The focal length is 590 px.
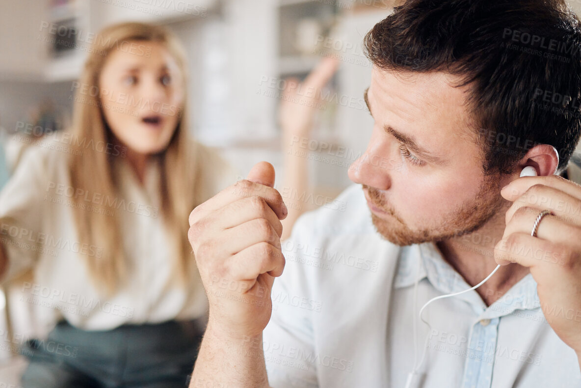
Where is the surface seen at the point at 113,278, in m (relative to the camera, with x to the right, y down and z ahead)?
(-0.45, 0.22, 1.51)

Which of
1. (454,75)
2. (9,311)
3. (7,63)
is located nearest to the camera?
(454,75)

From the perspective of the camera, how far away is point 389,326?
96cm

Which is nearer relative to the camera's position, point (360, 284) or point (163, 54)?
point (360, 284)

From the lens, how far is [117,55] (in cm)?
162

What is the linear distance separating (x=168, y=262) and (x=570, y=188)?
1.08 m

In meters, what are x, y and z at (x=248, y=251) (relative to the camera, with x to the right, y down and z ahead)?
(-0.05, 0.07, 0.73)

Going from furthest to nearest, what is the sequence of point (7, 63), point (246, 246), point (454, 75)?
1. point (7, 63)
2. point (454, 75)
3. point (246, 246)

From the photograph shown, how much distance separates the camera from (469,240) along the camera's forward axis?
100 cm

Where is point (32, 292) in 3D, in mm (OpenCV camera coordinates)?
(-1198, 459, 2748)

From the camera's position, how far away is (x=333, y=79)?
3.50m

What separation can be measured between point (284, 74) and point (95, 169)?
7.28 ft

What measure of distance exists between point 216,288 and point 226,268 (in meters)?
0.03

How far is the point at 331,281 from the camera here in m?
0.97

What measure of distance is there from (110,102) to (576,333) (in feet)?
4.27

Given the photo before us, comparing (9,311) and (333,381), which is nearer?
(333,381)

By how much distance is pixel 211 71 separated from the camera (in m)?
4.21

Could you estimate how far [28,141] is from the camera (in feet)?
13.1

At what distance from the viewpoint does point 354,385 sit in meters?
0.93

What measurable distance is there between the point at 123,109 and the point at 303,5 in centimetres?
225

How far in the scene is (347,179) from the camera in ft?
10.3

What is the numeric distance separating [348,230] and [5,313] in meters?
2.22

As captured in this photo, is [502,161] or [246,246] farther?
[502,161]
